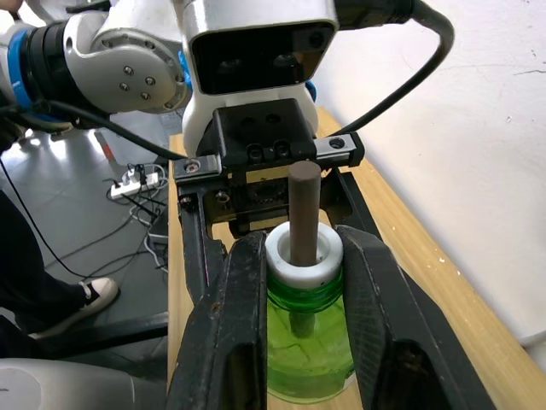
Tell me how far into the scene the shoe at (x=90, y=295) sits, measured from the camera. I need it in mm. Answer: 983 millimetres.
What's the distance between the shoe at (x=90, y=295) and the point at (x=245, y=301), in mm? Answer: 1093 millimetres.
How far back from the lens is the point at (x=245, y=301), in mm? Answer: 66 millimetres.
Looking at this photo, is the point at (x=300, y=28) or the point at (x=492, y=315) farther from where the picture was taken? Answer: The point at (x=492, y=315).
